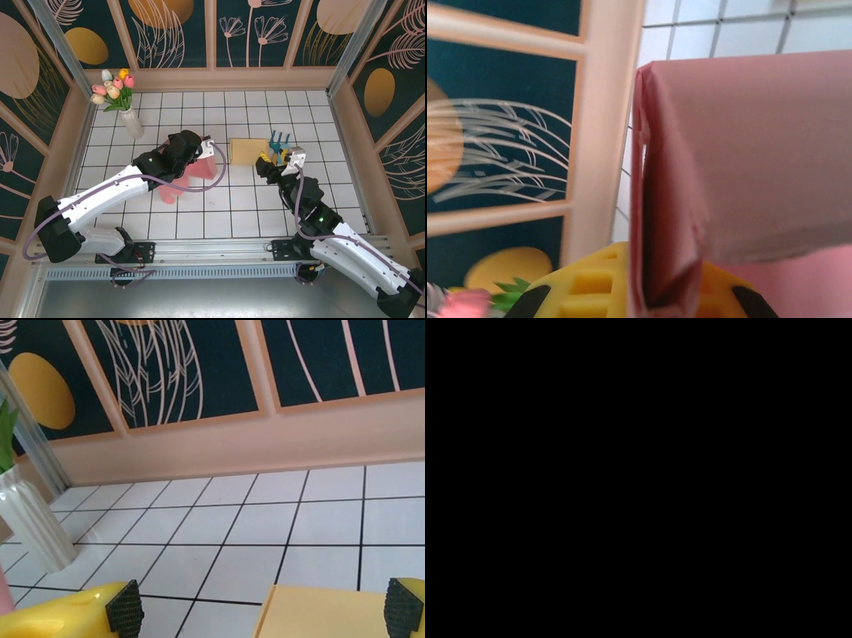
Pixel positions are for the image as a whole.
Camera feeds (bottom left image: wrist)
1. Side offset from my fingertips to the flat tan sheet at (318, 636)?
right: 5.5cm
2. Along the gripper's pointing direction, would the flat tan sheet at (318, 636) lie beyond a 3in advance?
yes
